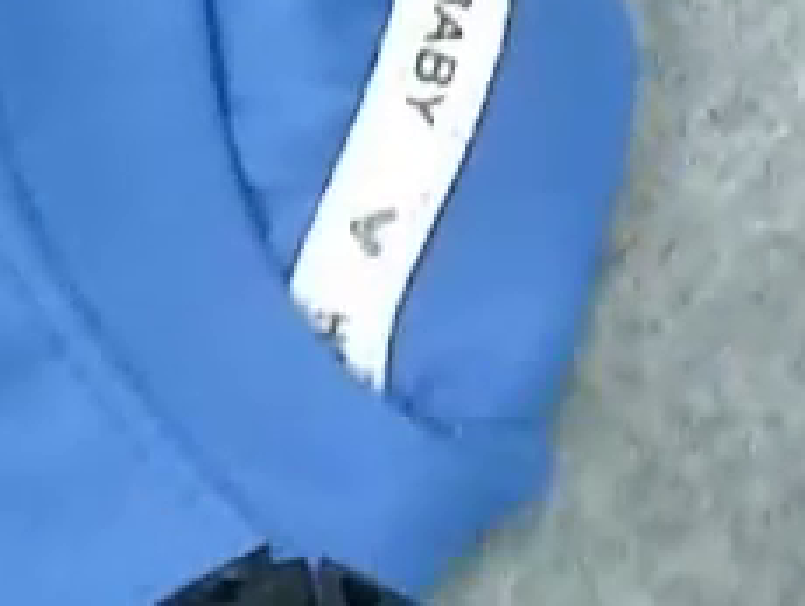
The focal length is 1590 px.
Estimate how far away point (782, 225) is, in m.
0.17
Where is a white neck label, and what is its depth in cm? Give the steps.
Position in the image: (404, 120)
Edge pixels: (350, 122), (465, 153)
Apparent span = sqrt((465 - 350)**2 + (153 - 122)**2) = 119 px
Physical span ~ 1.2 cm
Depth = focal length * physical span / apparent span = 1590 * 1.2 / 119 = 16.0 cm
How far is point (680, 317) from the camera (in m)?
0.17
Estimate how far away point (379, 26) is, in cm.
15.2
